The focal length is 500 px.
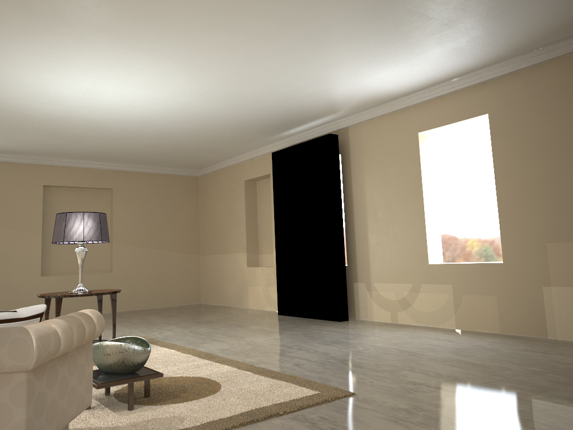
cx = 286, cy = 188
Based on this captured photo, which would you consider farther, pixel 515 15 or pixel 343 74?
pixel 343 74

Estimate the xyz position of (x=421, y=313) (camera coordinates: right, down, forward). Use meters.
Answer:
(1.35, 1.25, 4.96)

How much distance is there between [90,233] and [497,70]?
3.81m

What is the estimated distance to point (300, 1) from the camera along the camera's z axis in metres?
3.21

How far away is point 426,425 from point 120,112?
176 inches

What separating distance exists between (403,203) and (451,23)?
6.89ft

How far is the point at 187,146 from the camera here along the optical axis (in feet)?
23.3

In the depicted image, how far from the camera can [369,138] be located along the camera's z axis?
18.5ft

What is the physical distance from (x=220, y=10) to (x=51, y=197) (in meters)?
5.43

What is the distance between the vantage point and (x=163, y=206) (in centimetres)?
843

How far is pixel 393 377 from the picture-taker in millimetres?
2953

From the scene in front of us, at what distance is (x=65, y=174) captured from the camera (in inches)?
297

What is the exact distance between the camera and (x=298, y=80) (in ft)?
15.2

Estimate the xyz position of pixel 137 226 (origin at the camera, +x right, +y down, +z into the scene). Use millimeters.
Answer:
(-2435, 623, 8120)

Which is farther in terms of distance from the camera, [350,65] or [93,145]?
[93,145]

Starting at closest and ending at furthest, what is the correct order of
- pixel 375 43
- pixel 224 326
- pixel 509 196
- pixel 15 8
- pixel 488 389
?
pixel 488 389 → pixel 15 8 → pixel 375 43 → pixel 509 196 → pixel 224 326

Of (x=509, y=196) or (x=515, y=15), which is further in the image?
(x=509, y=196)

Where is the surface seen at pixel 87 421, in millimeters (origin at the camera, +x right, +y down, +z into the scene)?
(-929, 1087, 2313)

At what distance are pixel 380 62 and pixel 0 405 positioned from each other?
369cm

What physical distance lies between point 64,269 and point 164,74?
14.7 ft

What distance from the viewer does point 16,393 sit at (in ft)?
4.90

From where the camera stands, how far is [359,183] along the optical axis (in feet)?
18.8

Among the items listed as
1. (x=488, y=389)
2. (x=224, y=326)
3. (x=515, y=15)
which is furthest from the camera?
(x=224, y=326)
